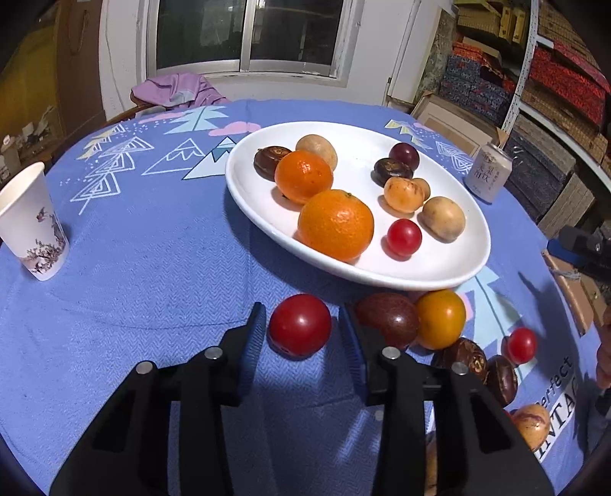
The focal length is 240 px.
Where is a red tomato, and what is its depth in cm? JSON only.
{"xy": [300, 324], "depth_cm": 10.4}
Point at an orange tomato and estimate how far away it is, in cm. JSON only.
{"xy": [441, 318], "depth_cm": 10.9}
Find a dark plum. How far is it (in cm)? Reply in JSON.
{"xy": [388, 318], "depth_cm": 10.3}
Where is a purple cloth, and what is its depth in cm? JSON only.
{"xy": [176, 89], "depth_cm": 67.7}
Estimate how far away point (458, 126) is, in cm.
95.4
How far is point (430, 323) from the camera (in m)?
0.11
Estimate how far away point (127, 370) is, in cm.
9.3
